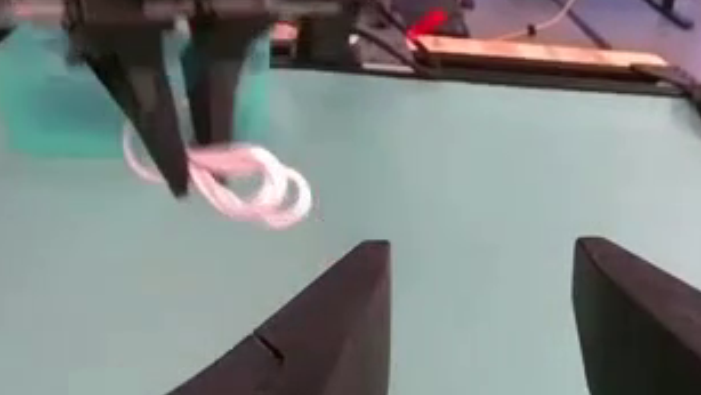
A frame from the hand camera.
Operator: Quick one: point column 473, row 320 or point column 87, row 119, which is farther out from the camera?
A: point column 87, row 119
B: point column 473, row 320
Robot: A
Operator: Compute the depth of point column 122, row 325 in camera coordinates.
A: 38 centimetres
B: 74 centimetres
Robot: A
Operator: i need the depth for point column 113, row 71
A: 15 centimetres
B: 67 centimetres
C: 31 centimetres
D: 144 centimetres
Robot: C
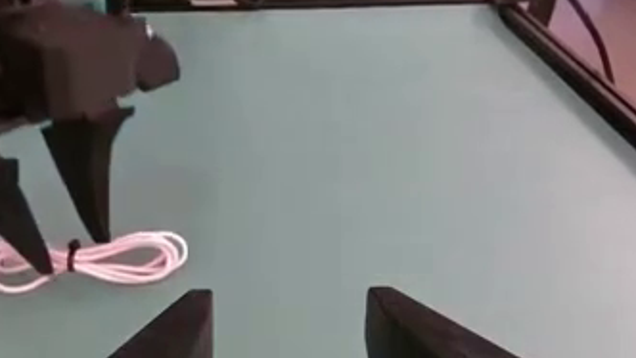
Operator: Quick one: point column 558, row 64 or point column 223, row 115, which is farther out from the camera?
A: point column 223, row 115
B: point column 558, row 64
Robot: B
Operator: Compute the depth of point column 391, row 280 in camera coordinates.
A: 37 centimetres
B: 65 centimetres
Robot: A
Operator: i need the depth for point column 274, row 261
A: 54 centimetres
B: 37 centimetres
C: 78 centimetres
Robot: B
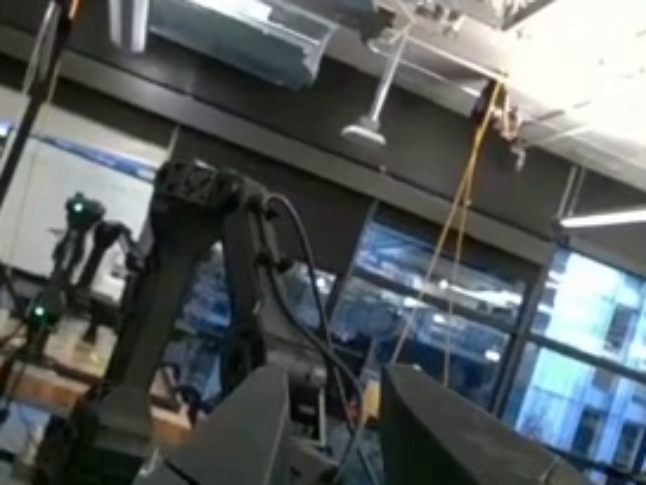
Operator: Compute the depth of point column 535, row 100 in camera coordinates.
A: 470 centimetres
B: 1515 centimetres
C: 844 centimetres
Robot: A
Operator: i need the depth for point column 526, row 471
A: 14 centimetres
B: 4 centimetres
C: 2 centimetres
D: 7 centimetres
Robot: D
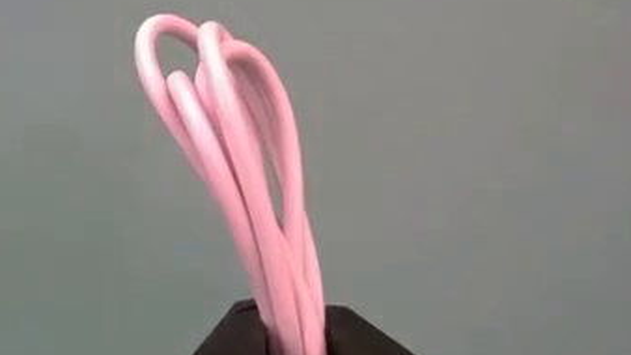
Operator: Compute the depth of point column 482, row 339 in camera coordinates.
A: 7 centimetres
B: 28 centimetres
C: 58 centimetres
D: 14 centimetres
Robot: B
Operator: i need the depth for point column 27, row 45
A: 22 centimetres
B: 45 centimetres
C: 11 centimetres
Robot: A
